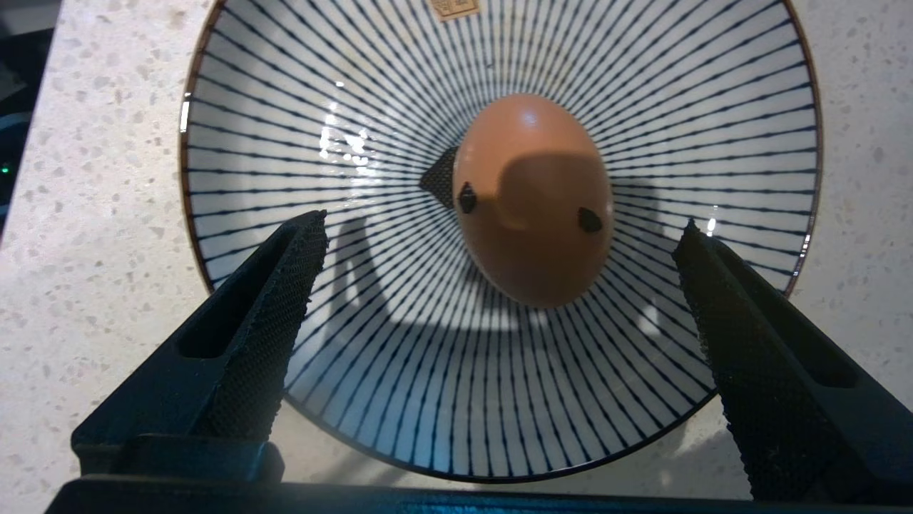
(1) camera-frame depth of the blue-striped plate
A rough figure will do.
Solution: 155 mm.
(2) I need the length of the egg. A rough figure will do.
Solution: 58 mm.
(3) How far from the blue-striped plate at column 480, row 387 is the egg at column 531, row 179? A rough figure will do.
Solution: 77 mm.
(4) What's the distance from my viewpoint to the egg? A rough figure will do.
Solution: 112 mm.
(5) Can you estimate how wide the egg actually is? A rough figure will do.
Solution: 40 mm.
